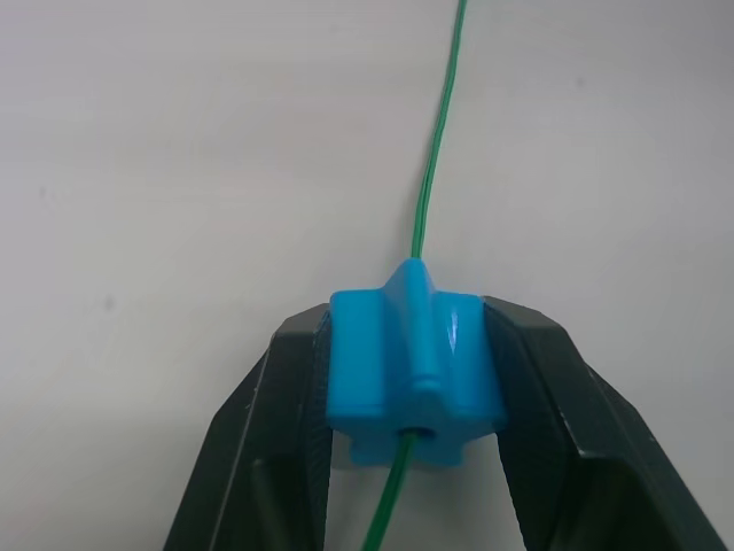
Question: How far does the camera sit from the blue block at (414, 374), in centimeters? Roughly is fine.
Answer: Maybe 7 centimeters.

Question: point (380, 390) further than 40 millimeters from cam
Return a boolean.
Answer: true

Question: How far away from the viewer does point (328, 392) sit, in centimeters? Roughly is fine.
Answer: Its depth is about 8 centimeters.

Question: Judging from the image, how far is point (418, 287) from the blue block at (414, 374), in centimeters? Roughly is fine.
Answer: They're about 2 centimeters apart.

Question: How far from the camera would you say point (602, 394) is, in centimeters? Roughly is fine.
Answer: Point (602, 394) sits about 6 centimeters away.

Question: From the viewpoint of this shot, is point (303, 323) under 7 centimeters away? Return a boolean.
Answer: false

